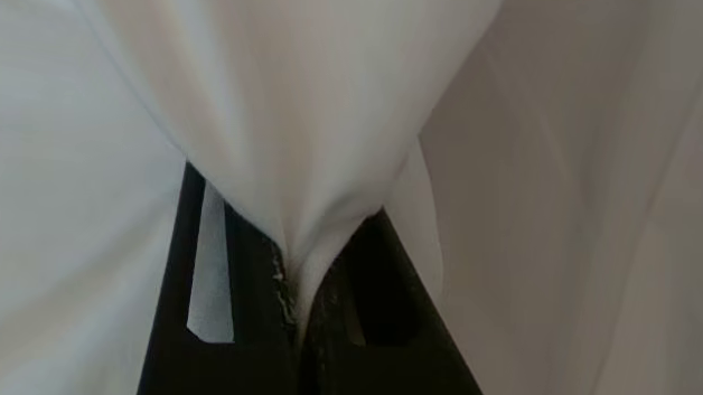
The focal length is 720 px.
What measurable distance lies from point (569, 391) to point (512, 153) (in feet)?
0.225

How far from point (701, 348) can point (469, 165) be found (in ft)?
0.247

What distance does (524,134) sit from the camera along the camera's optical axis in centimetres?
20.9

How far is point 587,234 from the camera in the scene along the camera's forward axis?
0.694ft

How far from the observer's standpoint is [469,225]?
0.213 metres

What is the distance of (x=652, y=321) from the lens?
8.34 inches

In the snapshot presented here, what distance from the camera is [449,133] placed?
0.207 m

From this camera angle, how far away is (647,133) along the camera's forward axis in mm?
205

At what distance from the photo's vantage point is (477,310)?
216mm

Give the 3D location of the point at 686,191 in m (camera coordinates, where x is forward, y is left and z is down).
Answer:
(0.206, -0.085, -0.002)

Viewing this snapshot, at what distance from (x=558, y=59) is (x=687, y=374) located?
9.0cm

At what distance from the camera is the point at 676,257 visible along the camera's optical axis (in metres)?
0.208

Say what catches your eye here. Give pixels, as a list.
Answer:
- white fabric [284, 198]

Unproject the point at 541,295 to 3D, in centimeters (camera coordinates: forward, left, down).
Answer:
(21.6, -5.1, 2.7)

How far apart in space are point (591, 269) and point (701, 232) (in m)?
0.028
